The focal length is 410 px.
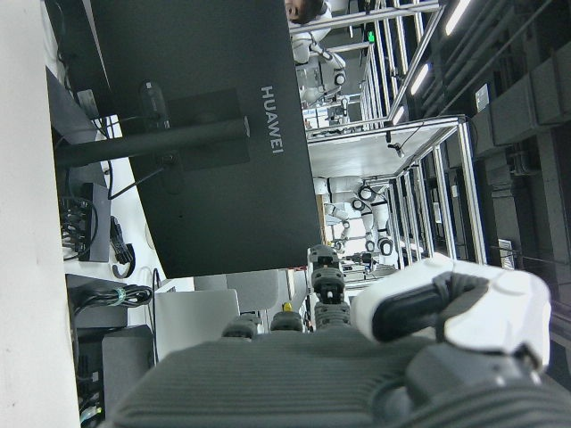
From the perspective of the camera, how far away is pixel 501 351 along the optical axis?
0.078m

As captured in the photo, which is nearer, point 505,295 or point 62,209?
point 505,295

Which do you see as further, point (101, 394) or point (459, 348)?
point (101, 394)

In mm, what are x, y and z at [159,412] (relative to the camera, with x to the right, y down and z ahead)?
(-26, 39, 83)

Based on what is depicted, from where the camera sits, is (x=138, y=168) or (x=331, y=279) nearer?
(x=331, y=279)

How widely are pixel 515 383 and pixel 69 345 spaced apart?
1.918ft

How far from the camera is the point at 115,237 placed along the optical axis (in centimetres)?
78.3

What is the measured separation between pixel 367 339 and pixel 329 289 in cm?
11.0

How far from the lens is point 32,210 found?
0.497 metres

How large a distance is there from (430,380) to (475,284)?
0.132 feet

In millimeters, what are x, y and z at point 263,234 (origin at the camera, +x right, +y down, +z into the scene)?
(-40, 30, 726)

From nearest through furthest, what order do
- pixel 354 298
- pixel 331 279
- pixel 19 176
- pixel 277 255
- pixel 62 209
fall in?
pixel 354 298
pixel 331 279
pixel 19 176
pixel 62 209
pixel 277 255

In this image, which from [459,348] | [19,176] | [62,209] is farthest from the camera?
[62,209]

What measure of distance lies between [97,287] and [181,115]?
30.9 centimetres

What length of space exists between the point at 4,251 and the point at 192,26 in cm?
42.4

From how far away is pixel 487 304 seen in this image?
0.298 feet

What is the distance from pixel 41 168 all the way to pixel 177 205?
0.256 meters

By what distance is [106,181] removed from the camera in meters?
0.801

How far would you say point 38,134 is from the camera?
526 mm

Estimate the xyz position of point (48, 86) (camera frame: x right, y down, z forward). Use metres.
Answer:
(-0.361, -0.199, 0.625)

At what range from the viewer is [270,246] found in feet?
2.392

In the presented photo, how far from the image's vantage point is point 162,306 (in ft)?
2.870

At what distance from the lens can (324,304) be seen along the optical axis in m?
0.205
